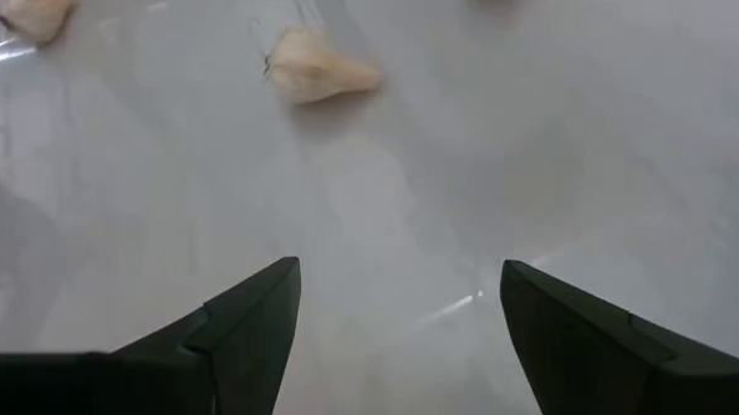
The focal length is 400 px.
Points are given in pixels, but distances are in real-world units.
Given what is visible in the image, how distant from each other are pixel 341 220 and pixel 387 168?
0.039 m

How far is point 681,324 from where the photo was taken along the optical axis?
6.47 inches

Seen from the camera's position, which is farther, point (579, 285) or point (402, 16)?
point (402, 16)

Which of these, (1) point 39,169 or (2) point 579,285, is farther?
(1) point 39,169

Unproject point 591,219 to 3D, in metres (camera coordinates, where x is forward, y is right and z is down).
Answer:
(0.190, 0.105, 0.006)

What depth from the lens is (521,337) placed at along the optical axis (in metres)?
0.095

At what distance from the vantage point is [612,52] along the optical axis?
0.234 m

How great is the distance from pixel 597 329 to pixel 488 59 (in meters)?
0.212

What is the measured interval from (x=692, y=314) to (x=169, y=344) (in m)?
0.195

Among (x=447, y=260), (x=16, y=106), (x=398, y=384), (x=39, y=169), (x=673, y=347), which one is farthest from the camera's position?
(x=16, y=106)

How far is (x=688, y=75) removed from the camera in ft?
0.718

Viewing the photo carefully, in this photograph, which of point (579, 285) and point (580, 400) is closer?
point (580, 400)

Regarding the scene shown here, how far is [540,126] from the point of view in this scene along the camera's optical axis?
8.61 inches

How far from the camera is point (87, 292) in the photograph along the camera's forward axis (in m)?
0.215

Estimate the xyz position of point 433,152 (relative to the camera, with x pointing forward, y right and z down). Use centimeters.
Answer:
(22.1, 3.5, -3.0)

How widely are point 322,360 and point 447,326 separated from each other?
0.057 metres

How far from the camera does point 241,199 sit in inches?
8.96

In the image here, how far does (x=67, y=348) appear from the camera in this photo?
0.662 ft

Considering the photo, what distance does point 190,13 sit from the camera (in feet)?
1.041

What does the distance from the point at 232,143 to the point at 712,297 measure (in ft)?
0.827

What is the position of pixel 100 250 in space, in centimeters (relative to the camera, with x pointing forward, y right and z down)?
(22.6, -15.2, 2.4)

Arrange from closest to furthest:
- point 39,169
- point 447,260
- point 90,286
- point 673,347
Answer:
point 673,347
point 447,260
point 90,286
point 39,169

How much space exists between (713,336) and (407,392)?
0.124 m
